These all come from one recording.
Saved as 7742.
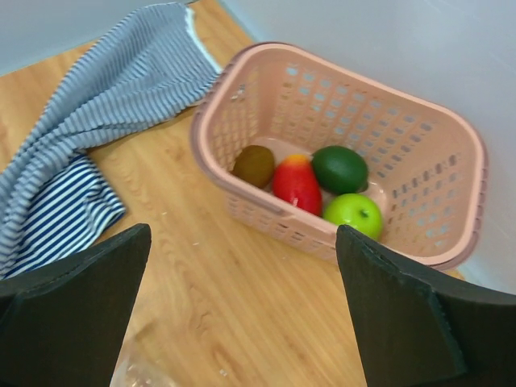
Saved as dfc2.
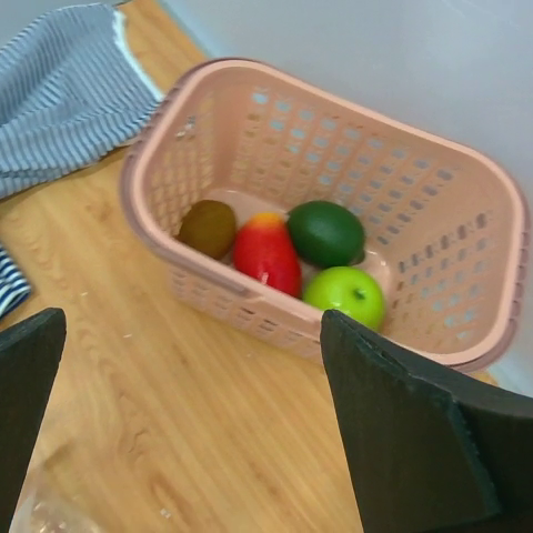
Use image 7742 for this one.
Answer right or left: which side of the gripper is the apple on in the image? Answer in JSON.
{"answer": "right"}
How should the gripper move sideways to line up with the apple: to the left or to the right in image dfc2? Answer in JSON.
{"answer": "right"}
